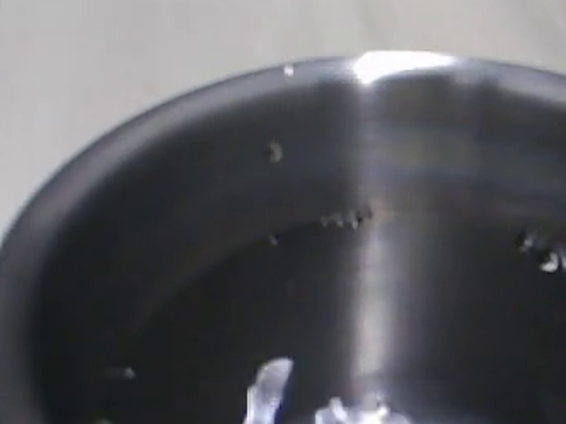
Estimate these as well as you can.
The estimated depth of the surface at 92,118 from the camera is 12 inches.
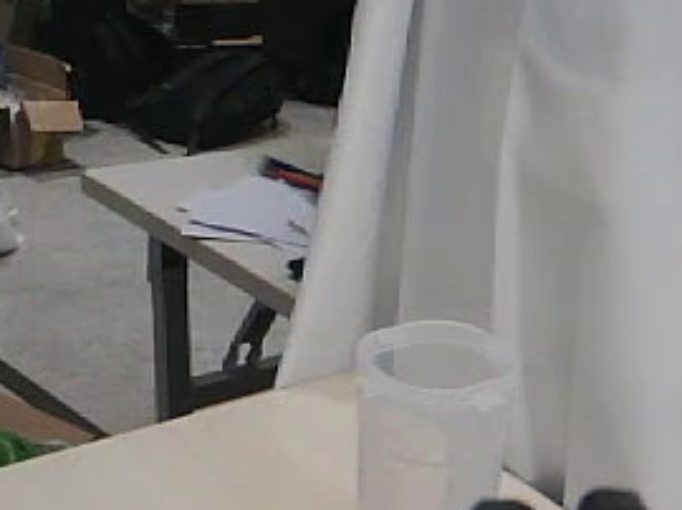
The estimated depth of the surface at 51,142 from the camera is 166 inches.
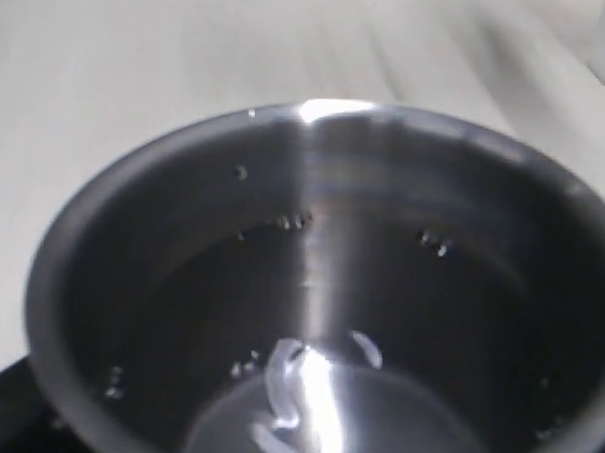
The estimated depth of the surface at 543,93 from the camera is 13 inches.
